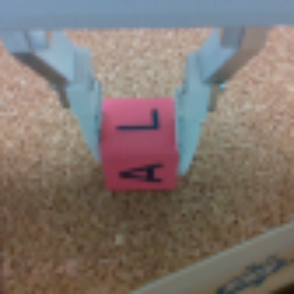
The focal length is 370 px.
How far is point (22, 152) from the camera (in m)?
0.20
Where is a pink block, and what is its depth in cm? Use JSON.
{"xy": [138, 152], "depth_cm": 16.7}
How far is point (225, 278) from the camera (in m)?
0.23
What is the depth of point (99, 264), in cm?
16.7
